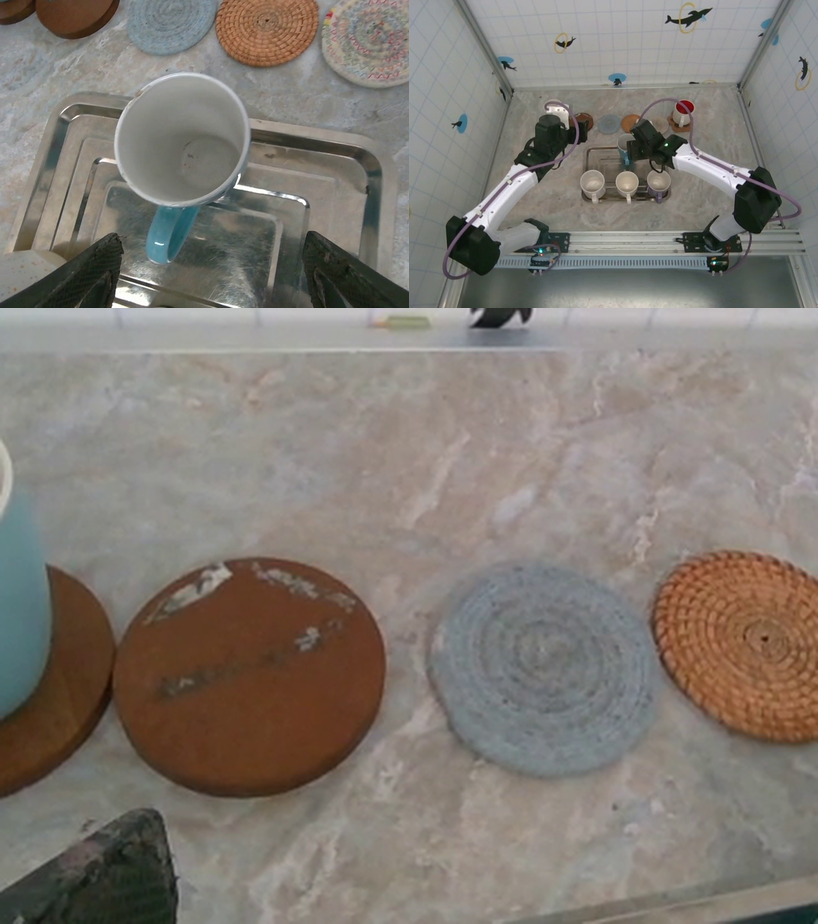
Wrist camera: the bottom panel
1. How far are the tips of the gripper jaws from the dark wooden coaster at pixel (53, 702) in cm?
Estimated at 30.8 centimeters.
